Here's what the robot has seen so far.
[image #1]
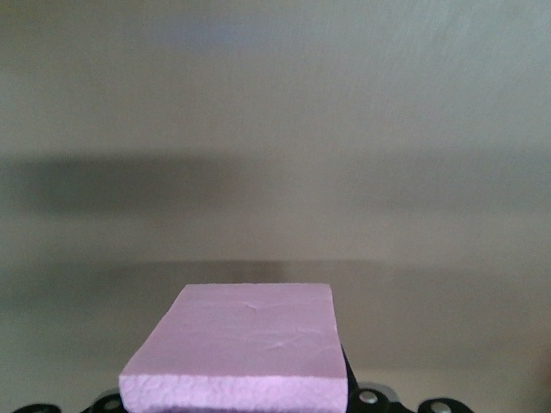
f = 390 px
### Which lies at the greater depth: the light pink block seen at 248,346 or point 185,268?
Depth comparison of the light pink block seen at 248,346 and point 185,268: the farther is point 185,268.

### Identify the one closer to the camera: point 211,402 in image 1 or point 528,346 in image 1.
The nearer to the camera, of point 211,402 in image 1 and point 528,346 in image 1, is point 211,402 in image 1.

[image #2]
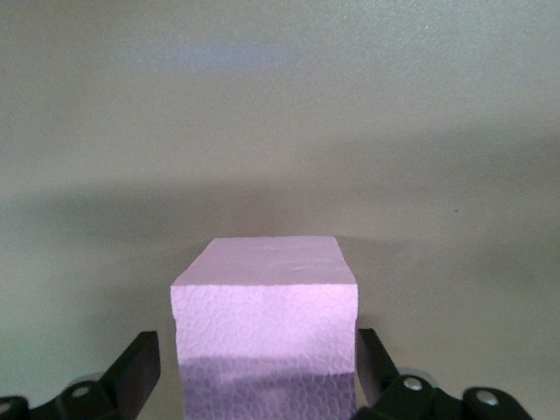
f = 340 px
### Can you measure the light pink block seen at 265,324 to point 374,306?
The direct distance between the light pink block seen at 265,324 and point 374,306 works out to 8.2 cm.

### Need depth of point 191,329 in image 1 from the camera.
The depth of point 191,329 in image 1 is 12.2 cm.

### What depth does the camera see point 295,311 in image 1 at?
The camera is separated from point 295,311 in image 1 by 13.2 cm.

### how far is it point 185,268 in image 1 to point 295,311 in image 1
The real-world distance between point 185,268 in image 1 and point 295,311 in image 1 is approximately 9.8 cm.

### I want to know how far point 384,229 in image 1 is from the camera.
Point 384,229 in image 1 lies at roughly 20.7 cm from the camera.

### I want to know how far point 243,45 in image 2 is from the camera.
Relative to the camera, point 243,45 in image 2 sits at a depth of 13.7 cm.

